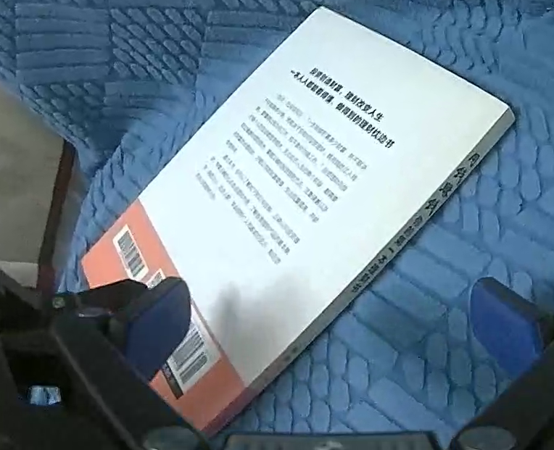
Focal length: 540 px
checking depth order, point (403, 417) or point (260, 419) nearer the camera?
(A) point (403, 417) (B) point (260, 419)
(A)
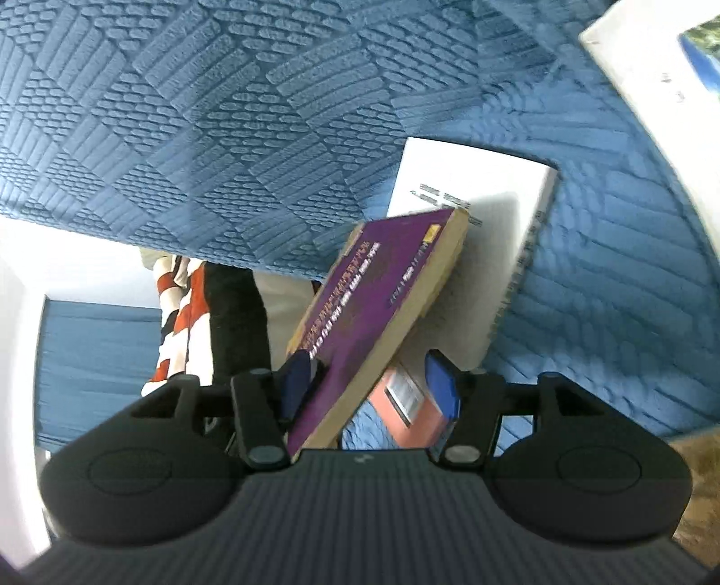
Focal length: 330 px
checking depth order, point (159, 309) or point (119, 279) nearer the camera?
(A) point (159, 309) (B) point (119, 279)
(B)
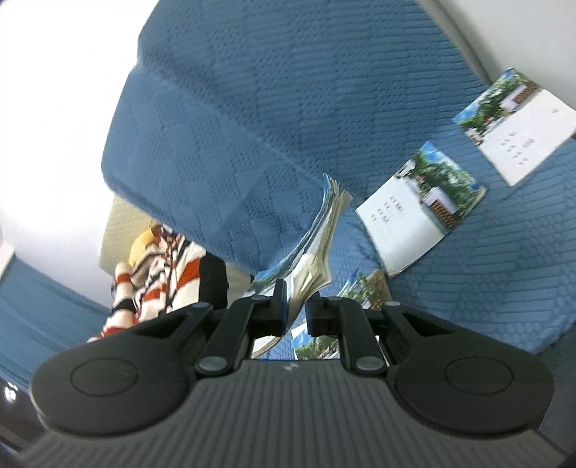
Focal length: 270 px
checking depth order, point (253, 174) or point (198, 10) nearer the camera?
(A) point (198, 10) (B) point (253, 174)
(A)
